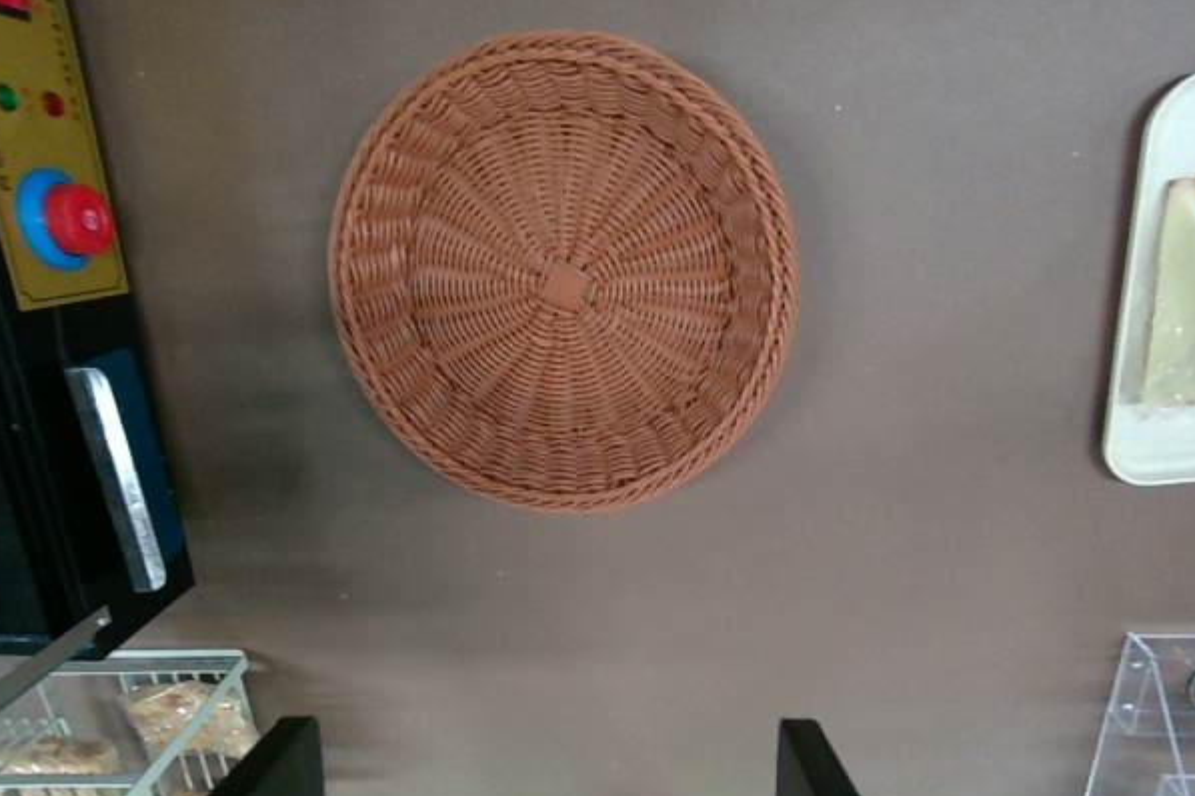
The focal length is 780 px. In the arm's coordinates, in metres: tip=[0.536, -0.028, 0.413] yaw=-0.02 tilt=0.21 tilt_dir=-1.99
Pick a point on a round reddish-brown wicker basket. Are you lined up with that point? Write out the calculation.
Round reddish-brown wicker basket: at (563, 269)
Where the gripper would land: (640, 353)
Gap right in the picture ≈ -0.051 m
Gap up in the picture ≈ 0.057 m
Picture right, in the arm's axes = (cos(yaw), sin(yaw)) = (cos(-0.02), sin(-0.02)) = (1.000, -0.020)
Picture up, in the arm's axes = (-sin(yaw), cos(yaw)) = (0.020, 1.000)
Move = gap right × picture right + gap up × picture up = -0.051 × (1.000, -0.020) + 0.057 × (0.020, 1.000) = (-0.050, 0.058) m
Goal = tip + move = (0.536, -0.028) + (-0.050, 0.058) = (0.486, 0.030) m
Distance to move = √((-0.050)² + 0.058²) = 0.077 m
Lined up (within 0.02 m)? 0.077 ≥ 0.02, so no
